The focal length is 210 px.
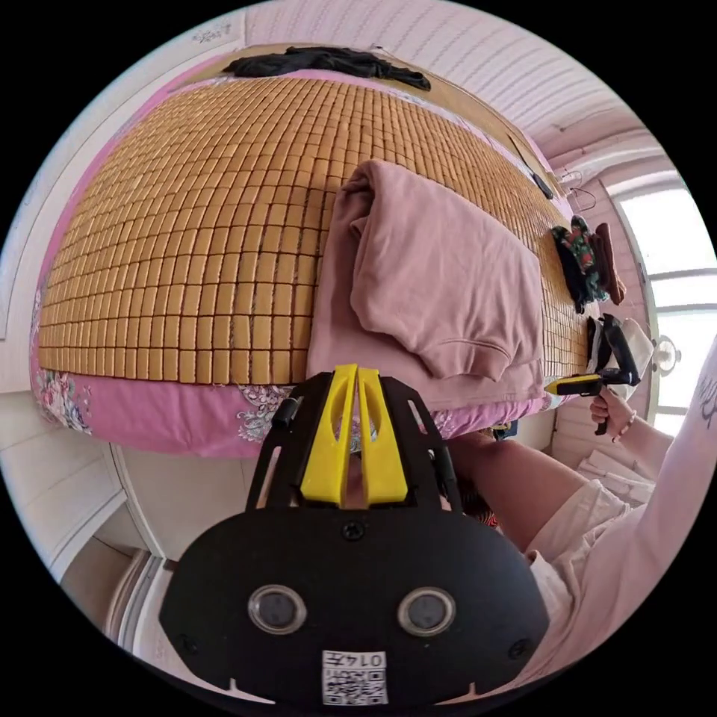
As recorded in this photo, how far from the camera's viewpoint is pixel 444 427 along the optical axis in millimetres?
298

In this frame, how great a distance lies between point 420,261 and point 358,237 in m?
0.08

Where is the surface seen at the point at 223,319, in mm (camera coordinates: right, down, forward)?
(-152, -51, 198)

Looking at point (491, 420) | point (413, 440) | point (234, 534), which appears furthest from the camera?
point (491, 420)

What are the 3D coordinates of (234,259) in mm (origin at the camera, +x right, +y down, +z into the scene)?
(-148, -123, 199)

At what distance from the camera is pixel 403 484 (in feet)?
0.21

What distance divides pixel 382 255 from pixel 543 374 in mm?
473

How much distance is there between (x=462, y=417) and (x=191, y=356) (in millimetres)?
381

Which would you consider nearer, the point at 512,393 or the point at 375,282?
the point at 375,282

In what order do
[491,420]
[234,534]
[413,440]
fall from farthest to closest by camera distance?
1. [491,420]
2. [413,440]
3. [234,534]

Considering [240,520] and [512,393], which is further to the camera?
[512,393]

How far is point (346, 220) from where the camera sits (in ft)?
0.75

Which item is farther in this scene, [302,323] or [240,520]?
[302,323]

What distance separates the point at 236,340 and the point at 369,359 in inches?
5.93

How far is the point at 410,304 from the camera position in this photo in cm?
22.6

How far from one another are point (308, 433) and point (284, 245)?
228 mm

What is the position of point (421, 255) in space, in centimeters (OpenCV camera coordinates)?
(6.8, -12.7, 21.7)

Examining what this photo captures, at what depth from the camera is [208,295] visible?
0.19 meters

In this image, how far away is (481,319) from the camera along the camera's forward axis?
0.864 ft

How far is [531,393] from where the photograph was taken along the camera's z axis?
1.185 feet

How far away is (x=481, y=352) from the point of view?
0.27 meters

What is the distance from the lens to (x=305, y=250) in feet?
0.73

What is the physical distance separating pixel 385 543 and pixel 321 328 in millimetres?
207
